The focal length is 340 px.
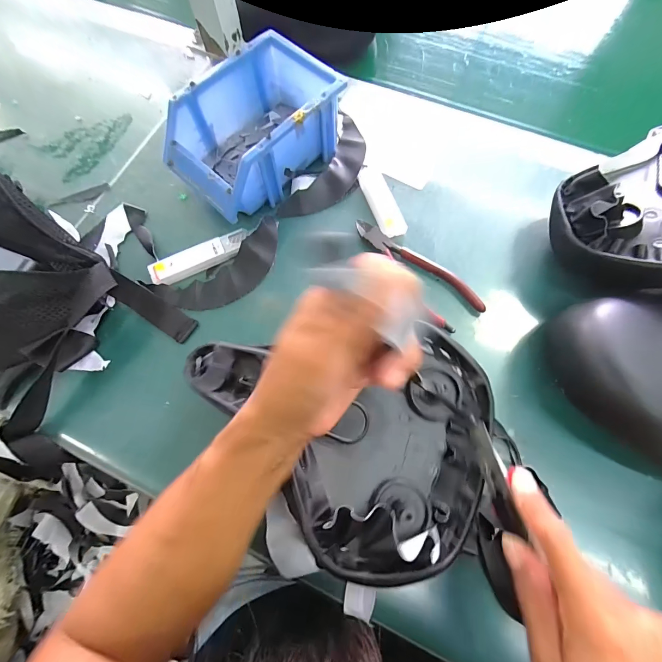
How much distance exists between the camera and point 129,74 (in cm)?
46.6

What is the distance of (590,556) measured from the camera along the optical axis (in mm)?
315

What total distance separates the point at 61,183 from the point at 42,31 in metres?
0.317

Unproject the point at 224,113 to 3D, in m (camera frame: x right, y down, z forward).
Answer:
(-0.123, -0.251, 0.387)

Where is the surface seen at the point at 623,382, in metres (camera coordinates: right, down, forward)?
(0.221, 0.039, 0.254)

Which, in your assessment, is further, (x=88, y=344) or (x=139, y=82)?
(x=139, y=82)

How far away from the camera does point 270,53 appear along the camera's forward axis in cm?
37.9

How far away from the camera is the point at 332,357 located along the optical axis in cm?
17.0

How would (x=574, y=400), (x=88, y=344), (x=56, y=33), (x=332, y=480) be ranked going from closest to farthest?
(x=332, y=480) < (x=574, y=400) < (x=88, y=344) < (x=56, y=33)

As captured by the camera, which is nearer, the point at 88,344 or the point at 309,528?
the point at 309,528

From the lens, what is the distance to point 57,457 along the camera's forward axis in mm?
329

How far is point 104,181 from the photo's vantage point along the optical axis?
40.5 centimetres

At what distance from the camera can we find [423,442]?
26.3 centimetres

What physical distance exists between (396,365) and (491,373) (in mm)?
198

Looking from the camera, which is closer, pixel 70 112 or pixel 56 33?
pixel 70 112

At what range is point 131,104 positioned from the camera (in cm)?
44.6

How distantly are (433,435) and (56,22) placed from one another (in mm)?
784

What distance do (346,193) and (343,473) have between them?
0.297 metres

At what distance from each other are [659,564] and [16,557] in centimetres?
96.7

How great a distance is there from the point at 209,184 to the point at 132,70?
28.3cm

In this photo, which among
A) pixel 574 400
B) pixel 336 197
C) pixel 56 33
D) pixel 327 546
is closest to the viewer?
pixel 327 546

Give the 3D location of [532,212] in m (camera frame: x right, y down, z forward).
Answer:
(0.220, -0.130, 0.367)

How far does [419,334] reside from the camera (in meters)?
0.266
